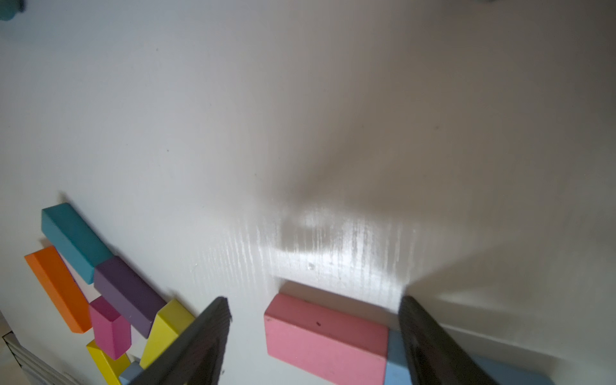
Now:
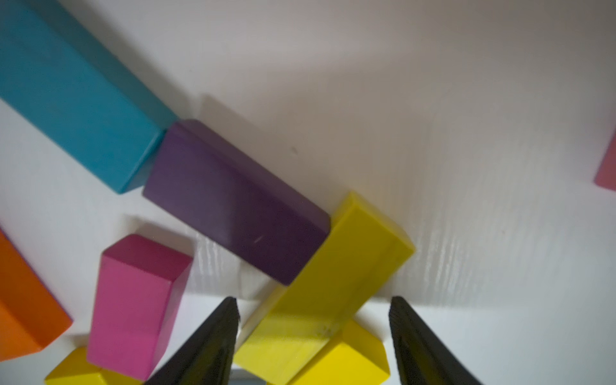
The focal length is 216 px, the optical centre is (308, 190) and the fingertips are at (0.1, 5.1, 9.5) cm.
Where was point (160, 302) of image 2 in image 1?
[110, 329]
